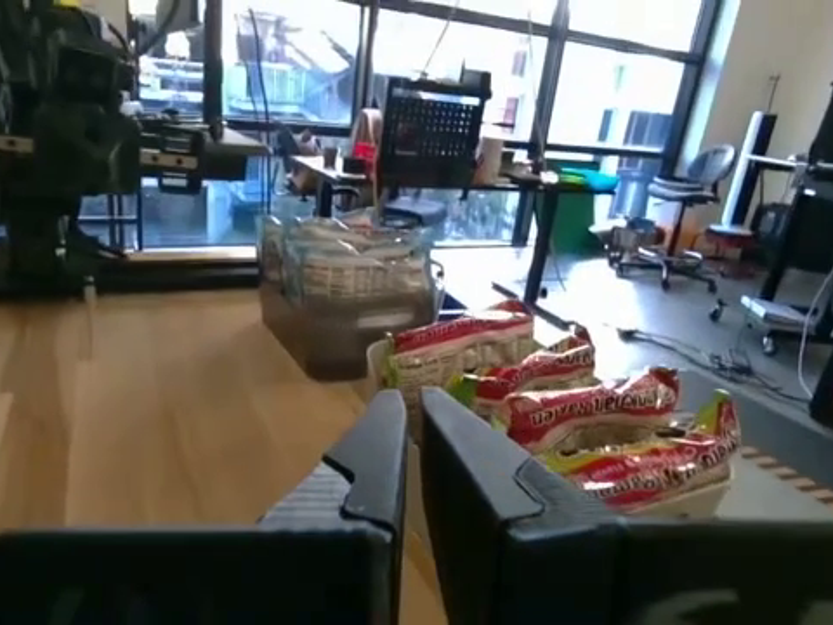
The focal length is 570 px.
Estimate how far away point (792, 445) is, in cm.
214.8
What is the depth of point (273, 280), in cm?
56.1
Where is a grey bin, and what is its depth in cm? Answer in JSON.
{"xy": [353, 339], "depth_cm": 49.4}
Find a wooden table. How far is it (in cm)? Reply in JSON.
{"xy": [25, 417], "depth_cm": 41.2}
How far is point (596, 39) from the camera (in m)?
4.337
